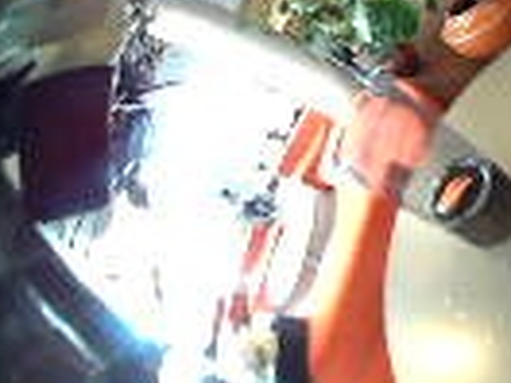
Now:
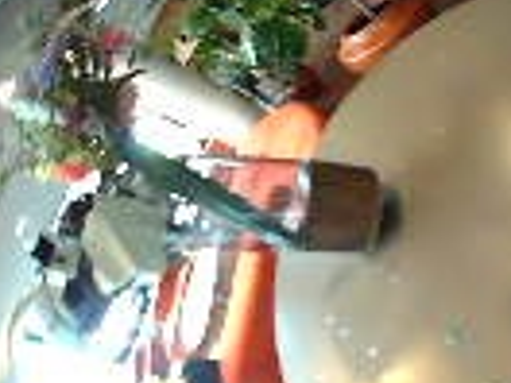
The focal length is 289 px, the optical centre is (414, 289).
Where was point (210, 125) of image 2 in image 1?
[305, 93]
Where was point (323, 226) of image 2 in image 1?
[458, 217]
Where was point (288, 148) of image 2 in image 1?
[396, 125]
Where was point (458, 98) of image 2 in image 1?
out of view
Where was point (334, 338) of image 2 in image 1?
[451, 319]
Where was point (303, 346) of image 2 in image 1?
[412, 321]
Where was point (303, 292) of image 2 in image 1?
[416, 271]
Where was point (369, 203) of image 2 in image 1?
[500, 199]
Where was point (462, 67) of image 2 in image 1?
out of view
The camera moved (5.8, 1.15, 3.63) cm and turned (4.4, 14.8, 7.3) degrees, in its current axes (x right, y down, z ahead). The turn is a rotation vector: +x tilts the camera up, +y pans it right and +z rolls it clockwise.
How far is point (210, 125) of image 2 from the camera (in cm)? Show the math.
Match in image 1: (305, 93)
Lens distortion: too large to triangulate
Depth ≈ 219.8 cm
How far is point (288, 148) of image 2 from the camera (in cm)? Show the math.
Match in image 1: (396, 125)
Lens distortion: too large to triangulate
Depth ≈ 158.7 cm
